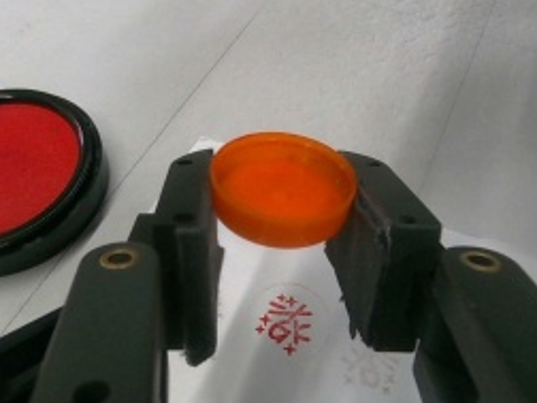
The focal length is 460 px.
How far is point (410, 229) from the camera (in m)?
0.07
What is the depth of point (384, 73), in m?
0.19
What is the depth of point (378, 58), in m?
0.19
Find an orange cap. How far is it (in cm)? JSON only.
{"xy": [282, 178], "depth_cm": 8.0}
